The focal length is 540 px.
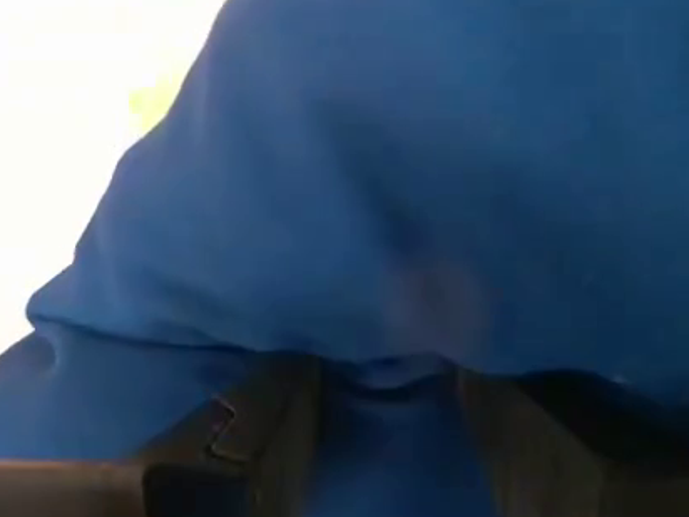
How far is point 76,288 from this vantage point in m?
0.11

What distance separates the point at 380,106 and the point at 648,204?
0.119 feet

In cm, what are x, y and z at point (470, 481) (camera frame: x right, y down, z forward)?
(2.3, 4.0, 9.7)

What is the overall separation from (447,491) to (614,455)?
0.04 m

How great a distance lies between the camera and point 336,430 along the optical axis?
0.10 m

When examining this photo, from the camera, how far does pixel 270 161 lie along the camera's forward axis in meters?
0.08

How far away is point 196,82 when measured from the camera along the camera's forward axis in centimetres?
8.5

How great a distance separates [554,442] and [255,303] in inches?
1.98

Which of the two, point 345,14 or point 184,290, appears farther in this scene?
point 184,290

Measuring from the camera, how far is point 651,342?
72 millimetres

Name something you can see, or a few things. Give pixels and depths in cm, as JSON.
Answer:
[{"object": "cloth", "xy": [524, 204], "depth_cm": 7.2}]

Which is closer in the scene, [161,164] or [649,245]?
[649,245]

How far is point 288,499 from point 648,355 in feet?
0.18

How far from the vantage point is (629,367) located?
2.97 inches

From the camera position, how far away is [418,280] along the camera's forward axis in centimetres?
8.4

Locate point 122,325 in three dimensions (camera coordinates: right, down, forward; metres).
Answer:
(-0.042, 0.013, 0.104)

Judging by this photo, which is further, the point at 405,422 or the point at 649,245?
the point at 405,422

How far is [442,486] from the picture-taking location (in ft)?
0.32
